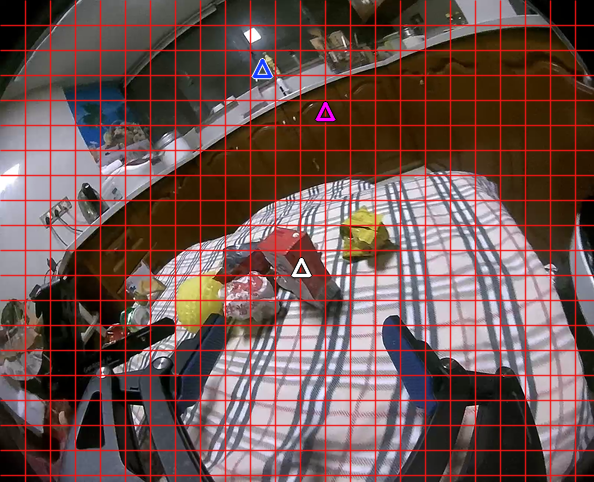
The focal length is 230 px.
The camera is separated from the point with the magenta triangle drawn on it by 118.8 cm.
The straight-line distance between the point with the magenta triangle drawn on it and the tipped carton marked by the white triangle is 132.8 cm.
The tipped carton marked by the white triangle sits 20.6 cm from the camera.
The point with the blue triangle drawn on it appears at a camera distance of 136.6 cm.
